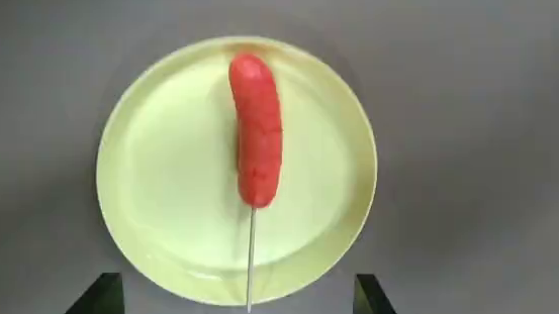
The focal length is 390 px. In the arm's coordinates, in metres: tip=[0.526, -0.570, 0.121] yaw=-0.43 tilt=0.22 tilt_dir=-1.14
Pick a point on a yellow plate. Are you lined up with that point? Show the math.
Yellow plate: at (168, 213)
Spot straight below the gripper: (222, 184)
Gap right in the image ≈ -0.039 m
Gap up in the image ≈ -0.019 m
Image right, in the arm's axes = (cos(yaw), sin(yaw)) = (cos(-0.43), sin(-0.43)) = (0.909, -0.417)
Image up, in the arm's axes = (-sin(yaw), cos(yaw)) = (0.417, 0.909)
Move = gap right × image right + gap up × image up = -0.039 × (0.909, -0.417) + (-0.019) × (0.417, 0.909) = (-0.043, -0.001) m
Goal = tip + move = (0.526, -0.570) + (-0.043, -0.001) = (0.483, -0.571) m
Length of the move = √((-0.043)² + (-0.001)²) = 0.043 m
Lined up (within 0.02 m)? 0.043 ≥ 0.02, so no
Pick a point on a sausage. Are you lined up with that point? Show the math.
Sausage: at (256, 142)
Spot straight below the gripper: (222, 184)
Gap right in the image ≈ 0.019 m
Gap up in the image ≈ 0.035 m
Image right, in the arm's axes = (cos(yaw), sin(yaw)) = (cos(-0.43), sin(-0.43)) = (0.909, -0.417)
Image up, in the arm's axes = (-sin(yaw), cos(yaw)) = (0.417, 0.909)
Move = gap right × image right + gap up × image up = 0.019 × (0.909, -0.417) + 0.035 × (0.417, 0.909) = (0.032, 0.024) m
Goal = tip + move = (0.526, -0.570) + (0.032, 0.024) = (0.558, -0.546) m
Length of the move = √(0.032² + 0.024²) = 0.040 m
Lined up (within 0.02 m)? 0.040 ≥ 0.02, so no
